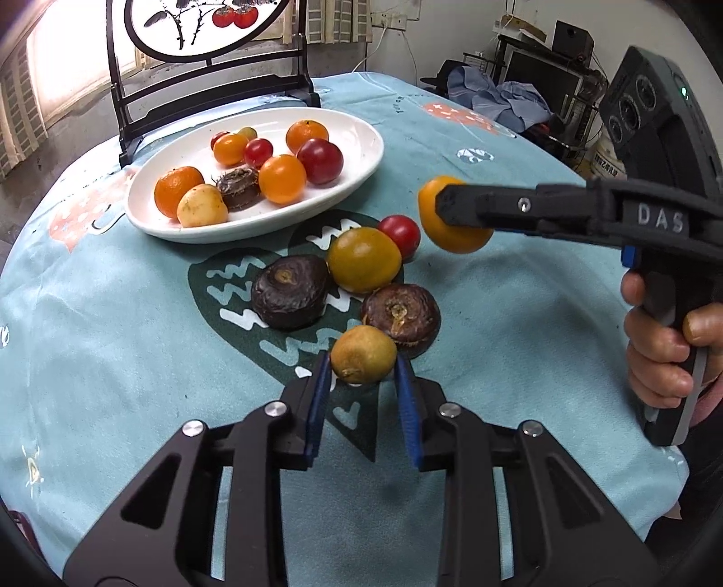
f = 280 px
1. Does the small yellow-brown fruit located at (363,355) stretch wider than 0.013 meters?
yes
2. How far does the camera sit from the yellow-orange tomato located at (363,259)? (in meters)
0.148
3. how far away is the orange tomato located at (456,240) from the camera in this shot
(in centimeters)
12.4
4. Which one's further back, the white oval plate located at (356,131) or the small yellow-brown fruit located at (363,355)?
white oval plate
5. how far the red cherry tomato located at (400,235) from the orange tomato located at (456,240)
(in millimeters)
53
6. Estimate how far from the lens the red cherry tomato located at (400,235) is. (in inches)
6.7
